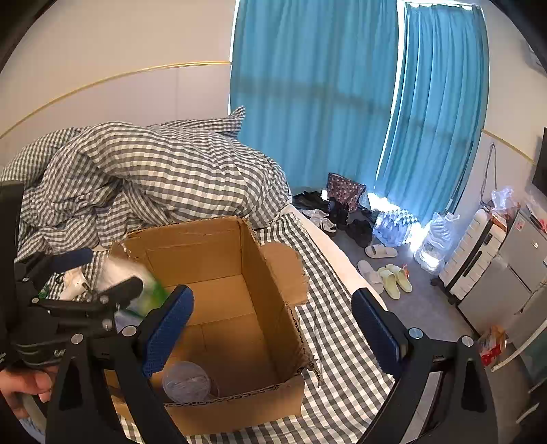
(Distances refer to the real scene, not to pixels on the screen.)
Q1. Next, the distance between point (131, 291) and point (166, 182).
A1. 25.2 cm

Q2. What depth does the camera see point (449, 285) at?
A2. 106.9 cm

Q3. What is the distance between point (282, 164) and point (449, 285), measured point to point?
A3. 160.2 cm

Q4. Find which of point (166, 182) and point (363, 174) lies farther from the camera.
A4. Point (363, 174)

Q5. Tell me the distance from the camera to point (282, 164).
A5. 165.8 cm

